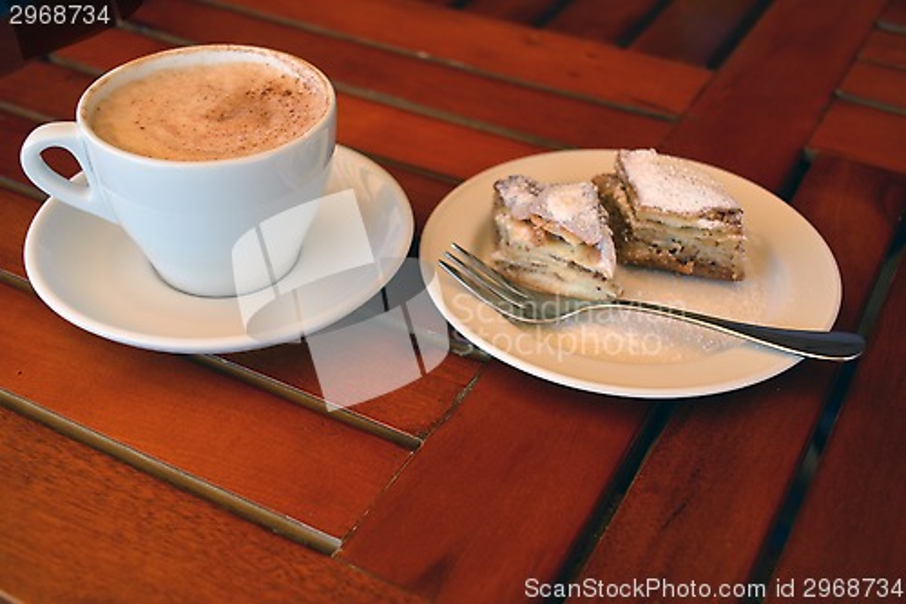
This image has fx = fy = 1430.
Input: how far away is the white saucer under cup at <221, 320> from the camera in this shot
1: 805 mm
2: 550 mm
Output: 2
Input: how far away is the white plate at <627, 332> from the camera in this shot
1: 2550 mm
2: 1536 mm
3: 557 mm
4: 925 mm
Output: 3
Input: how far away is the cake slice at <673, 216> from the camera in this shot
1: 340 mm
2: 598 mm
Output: 2
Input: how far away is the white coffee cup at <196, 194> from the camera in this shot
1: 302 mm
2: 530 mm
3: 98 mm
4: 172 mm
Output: 2
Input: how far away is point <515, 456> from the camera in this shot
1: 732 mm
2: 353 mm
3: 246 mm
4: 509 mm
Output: 4
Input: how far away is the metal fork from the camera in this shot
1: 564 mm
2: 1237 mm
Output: 1
